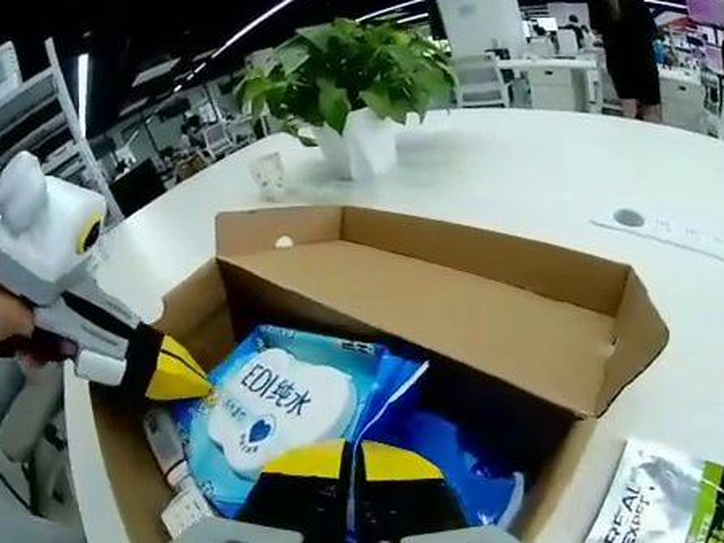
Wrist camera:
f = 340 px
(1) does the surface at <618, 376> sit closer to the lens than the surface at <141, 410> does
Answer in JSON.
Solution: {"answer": true}
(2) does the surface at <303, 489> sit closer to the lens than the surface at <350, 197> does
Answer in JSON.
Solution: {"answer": true}
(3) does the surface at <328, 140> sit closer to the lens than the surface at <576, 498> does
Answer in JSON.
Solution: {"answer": false}
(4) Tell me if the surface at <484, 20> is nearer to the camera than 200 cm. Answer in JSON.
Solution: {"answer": false}
